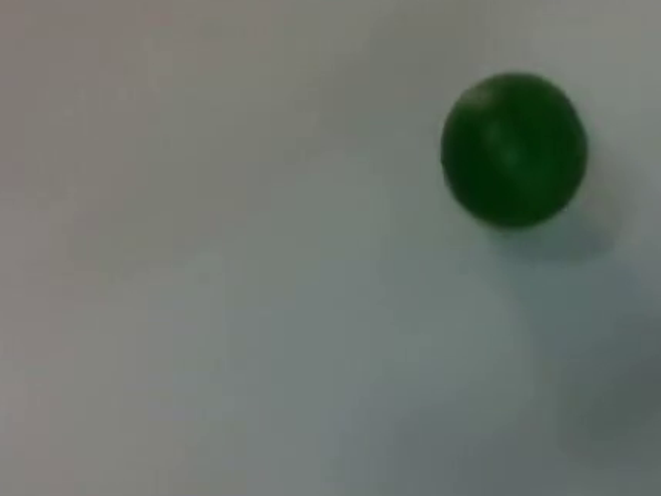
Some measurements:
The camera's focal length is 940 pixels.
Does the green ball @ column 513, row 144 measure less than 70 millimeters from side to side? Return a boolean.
True
